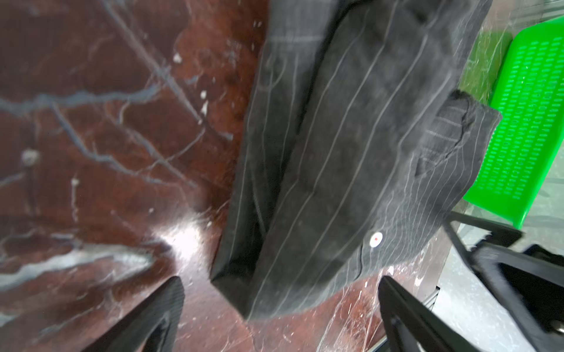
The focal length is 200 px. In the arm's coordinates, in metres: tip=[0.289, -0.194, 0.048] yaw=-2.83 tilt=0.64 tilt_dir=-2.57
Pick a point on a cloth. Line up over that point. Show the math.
Cloth: at (365, 143)
Going straight down, the gripper lands at: (279, 289)
Offset right in the image ~ 0.033 m
Offset up in the image ~ 0.064 m
Image right, in the arm's axes = (cos(yaw), sin(yaw)) = (cos(-2.83), sin(-2.83)) = (-0.952, -0.307)
Image up, in the arm's axes = (-sin(yaw), cos(yaw)) = (0.307, -0.952)
Move = offset right * image right + offset up * image up = 0.033 * (-0.952, -0.307) + 0.064 * (0.307, -0.952) = (-0.012, -0.071) m
Goal = tip + move = (0.289, -0.194) + (-0.012, -0.071) = (0.277, -0.265) m
Distance to move = sqrt((-0.012)**2 + (-0.071)**2) = 0.072 m
Lined up to begin with (within 0.02 m)? 0.072 >= 0.02, so no
